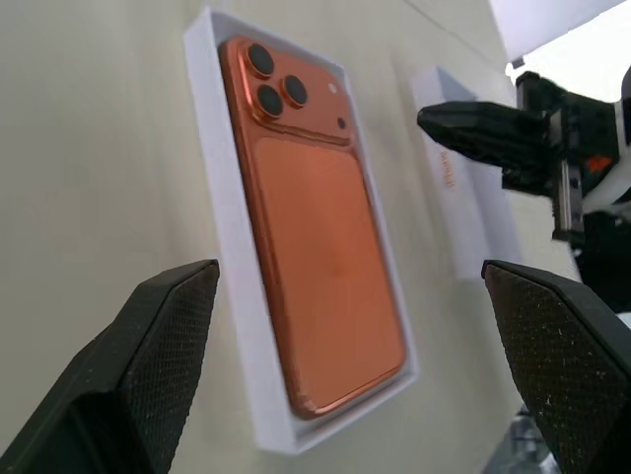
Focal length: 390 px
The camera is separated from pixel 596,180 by 23.4 cm.
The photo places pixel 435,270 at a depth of 28.8 cm.
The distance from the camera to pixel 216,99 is 15.6 cm.
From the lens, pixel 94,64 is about 14.0 cm away.
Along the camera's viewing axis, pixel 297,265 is 15.5 cm out.
